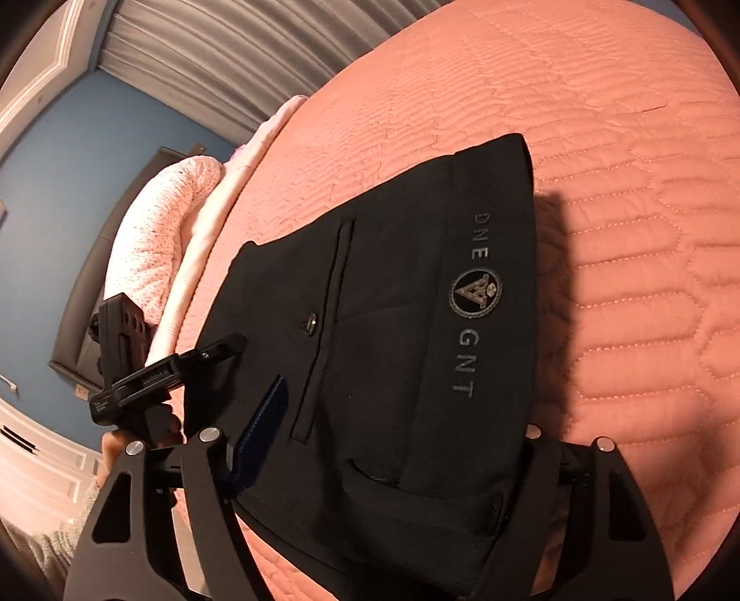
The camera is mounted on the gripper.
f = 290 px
distance from camera to the surface at [422, 80]? Tell me briefly.
Answer:
Roughly 31.9 cm from the viewpoint.
distance from camera to the surface at [586, 168]? Tell me briefly.
Answer:
Roughly 11.5 cm from the viewpoint.
distance from camera to the surface at [572, 236]? Tell me briefly.
Answer:
Roughly 11.3 cm from the viewpoint.
distance from camera to the surface at [259, 137]? Tell me briefly.
Answer:
Roughly 105.3 cm from the viewpoint.
distance from camera to the surface at [150, 284]? Tell me briefly.
Answer:
Roughly 84.2 cm from the viewpoint.
